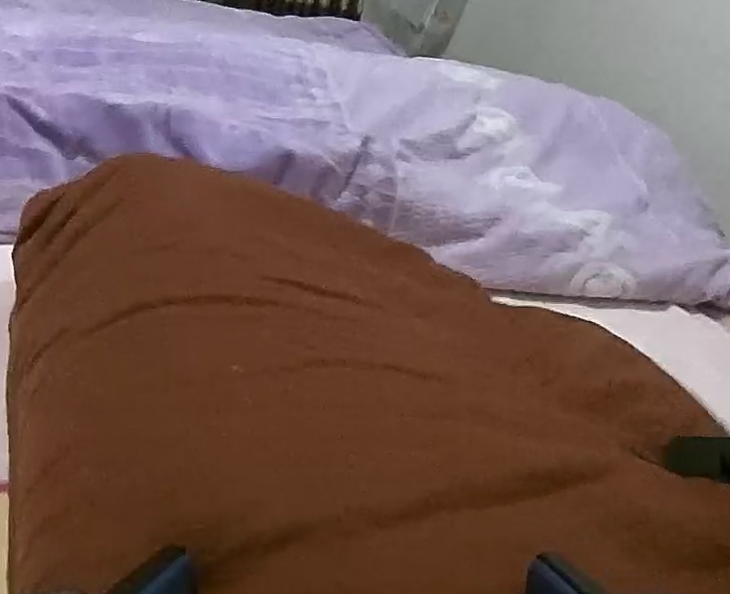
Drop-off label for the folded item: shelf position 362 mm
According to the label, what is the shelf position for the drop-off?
362 mm
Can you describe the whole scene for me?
A big brown cloth with soft creases fills most of the view, lying over a white sheet. Behind it is a rumpled light purple cover with whitish patterns, and a plain grey wall is at the upper right. Dark gripper tips poke in at the bottom edge.
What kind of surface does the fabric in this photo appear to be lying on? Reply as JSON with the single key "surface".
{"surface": "bed"}
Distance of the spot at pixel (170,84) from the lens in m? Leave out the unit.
0.529
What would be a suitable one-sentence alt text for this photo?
A large piece of brown fabric lies in front of rumpled purple bedding with pale patterns.
